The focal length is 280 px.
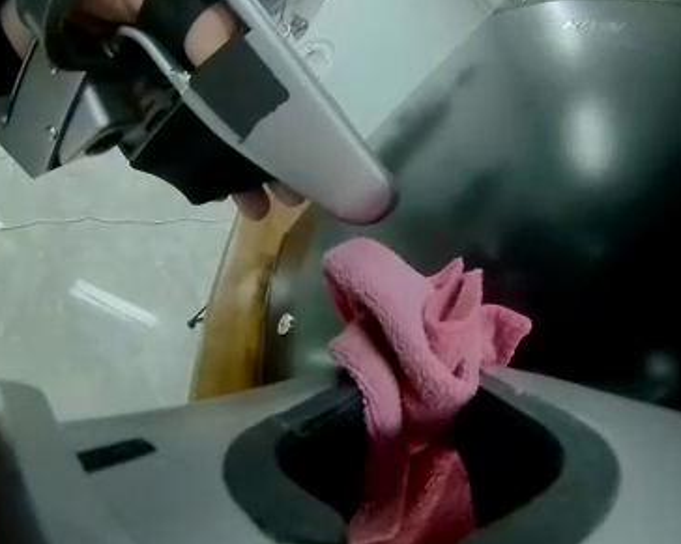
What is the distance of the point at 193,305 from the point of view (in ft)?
4.031

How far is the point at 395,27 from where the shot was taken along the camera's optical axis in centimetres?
229.5

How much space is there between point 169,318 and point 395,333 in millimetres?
1275

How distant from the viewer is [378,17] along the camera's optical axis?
7.329 feet

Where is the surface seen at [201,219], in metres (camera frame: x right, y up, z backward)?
(-0.762, 0.261, -1.521)

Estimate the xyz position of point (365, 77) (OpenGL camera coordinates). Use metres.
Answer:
(0.180, 2.132, -2.693)

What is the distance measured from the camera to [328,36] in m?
2.390

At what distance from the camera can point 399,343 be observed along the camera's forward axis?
85mm

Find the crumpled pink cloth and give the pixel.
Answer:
(416, 331)

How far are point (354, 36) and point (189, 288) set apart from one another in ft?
9.330

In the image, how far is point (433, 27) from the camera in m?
2.256

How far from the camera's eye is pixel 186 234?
140.9 centimetres

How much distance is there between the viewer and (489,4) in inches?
74.85
